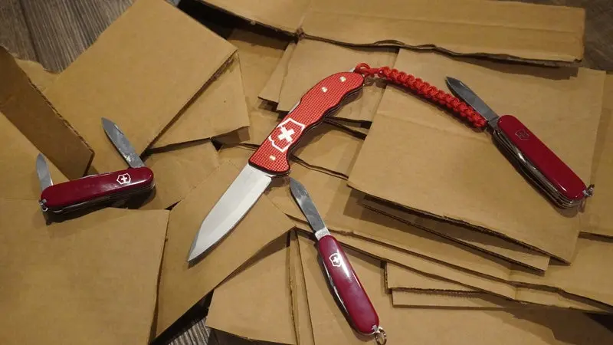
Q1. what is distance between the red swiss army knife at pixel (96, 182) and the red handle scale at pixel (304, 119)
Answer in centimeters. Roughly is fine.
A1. 17 centimetres.

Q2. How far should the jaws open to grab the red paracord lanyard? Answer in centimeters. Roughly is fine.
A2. 1 centimetre.

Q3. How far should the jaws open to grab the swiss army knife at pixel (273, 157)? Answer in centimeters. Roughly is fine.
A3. 3 centimetres.

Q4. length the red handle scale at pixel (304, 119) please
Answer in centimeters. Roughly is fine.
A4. 11 centimetres.

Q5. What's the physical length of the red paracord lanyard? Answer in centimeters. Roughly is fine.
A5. 11 centimetres.

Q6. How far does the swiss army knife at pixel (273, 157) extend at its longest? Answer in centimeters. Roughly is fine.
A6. 20 centimetres.

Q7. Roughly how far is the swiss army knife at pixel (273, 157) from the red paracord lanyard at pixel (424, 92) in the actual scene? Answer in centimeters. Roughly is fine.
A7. 13 centimetres.

